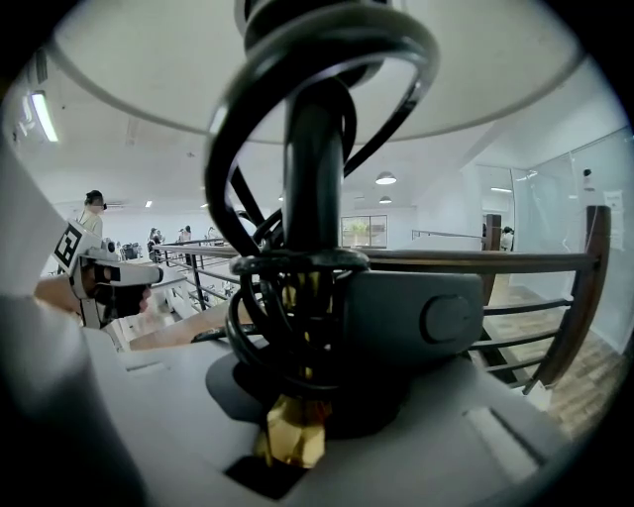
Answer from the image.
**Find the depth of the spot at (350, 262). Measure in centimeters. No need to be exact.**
9

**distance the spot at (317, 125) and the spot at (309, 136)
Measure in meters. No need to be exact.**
0.01

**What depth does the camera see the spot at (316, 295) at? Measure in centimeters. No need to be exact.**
9

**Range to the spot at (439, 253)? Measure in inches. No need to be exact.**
17

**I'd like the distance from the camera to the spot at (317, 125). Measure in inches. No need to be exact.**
3

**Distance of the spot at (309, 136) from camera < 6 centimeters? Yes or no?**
No

